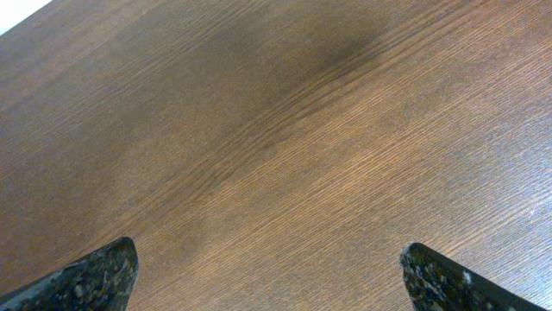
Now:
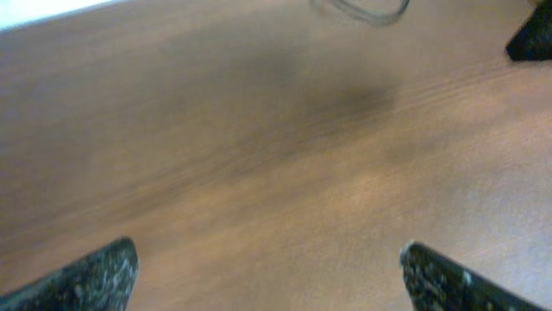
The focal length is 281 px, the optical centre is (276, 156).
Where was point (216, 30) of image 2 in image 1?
[164, 13]
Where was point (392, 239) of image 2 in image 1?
[396, 226]
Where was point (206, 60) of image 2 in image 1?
[159, 54]
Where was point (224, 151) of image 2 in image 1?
[198, 158]
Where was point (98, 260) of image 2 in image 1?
on the gripper
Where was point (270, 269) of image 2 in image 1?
[268, 280]
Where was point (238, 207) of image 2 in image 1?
[224, 219]
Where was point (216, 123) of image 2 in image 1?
[183, 127]
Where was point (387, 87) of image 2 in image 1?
[370, 38]
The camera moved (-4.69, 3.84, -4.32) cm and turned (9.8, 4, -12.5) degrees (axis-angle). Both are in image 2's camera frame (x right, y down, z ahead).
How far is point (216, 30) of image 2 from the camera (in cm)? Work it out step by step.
In image 1: (164, 13)
Lens distortion: small
Corrected for the turn = (164, 13) rotated by (-9.8, -4, 12.5) degrees = (177, 45)
Shift in x = 177 − 216 = -39 px
Pixels from centre = 177 − 276 = -99 px
Depth = (focal length × move right − pixels from centre × move ahead) / shift = (281 × (-4.69) − (-99) × (-4.32)) / (-39) = (-1317.89 − 427.68) / (-39) = -1745.57 / (-39) = 44.8 cm
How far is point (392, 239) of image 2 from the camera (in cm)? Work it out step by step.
In image 1: (396, 226)
Lens distortion: small
Corrected for the turn = (396, 226) rotated by (-9.8, -4, 12.5) degrees = (357, 301)
Shift in y = 301 − 239 = 62 px
Pixels from centre = 301 − 156 = 145 px
Depth = (focal length × move down − pixels from centre × move ahead) / shift = (281 × 3.84 − 145 × (-4.32)) / 62 = (1079.04 − (-626.4)) / 62 = 1705.44 / 62 = 27.5 cm
